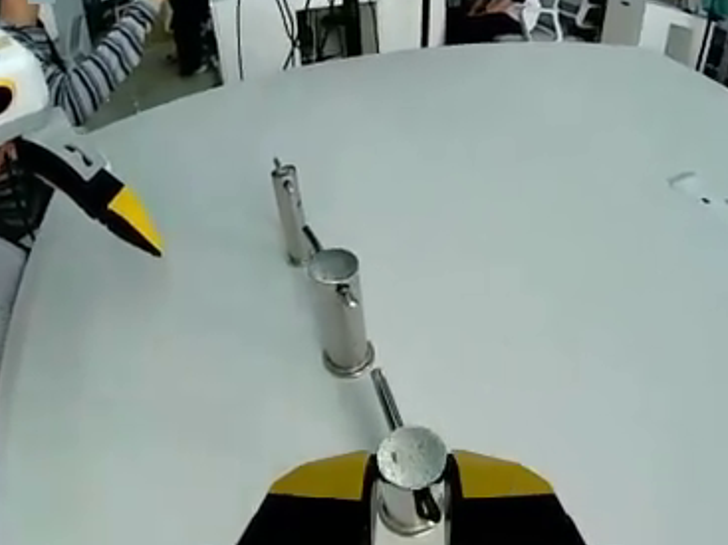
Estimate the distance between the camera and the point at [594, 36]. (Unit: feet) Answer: 9.2
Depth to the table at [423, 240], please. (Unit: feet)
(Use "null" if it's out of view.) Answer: 0.9
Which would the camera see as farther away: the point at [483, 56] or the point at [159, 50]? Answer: point at [159, 50]
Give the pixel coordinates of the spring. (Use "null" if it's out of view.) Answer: null
